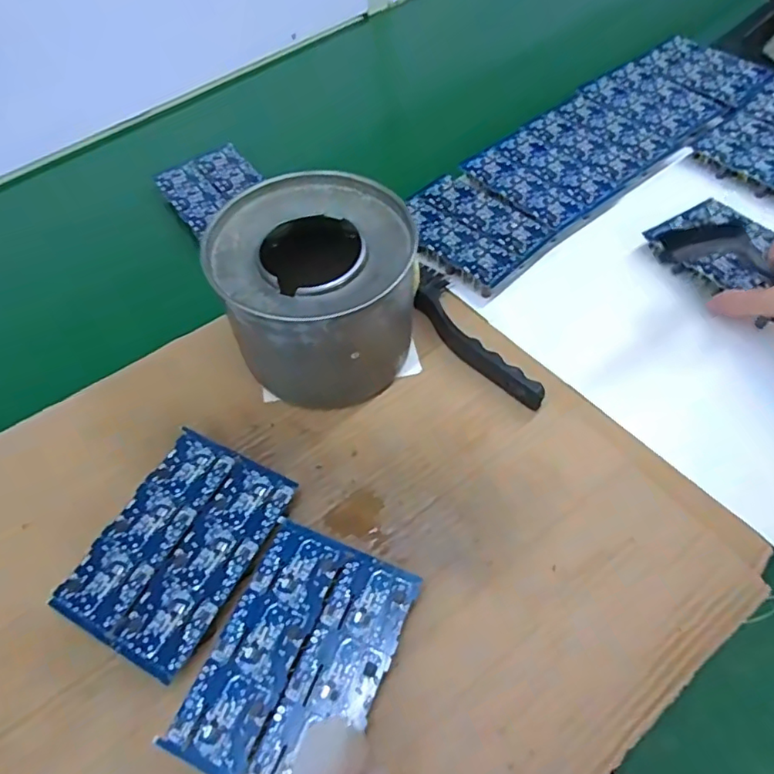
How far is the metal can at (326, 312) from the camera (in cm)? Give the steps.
Opposite edges: (308, 171), (310, 409)
Actual span: about 17.7 cm
Span in the image = sqrt((310 - 308)^2 + (409 - 171)^2) = 238 px
Focal length: about 560 px
Depth = focal length * actual span / span in the image = 560 * 17.7 / 238 = 41.6 cm
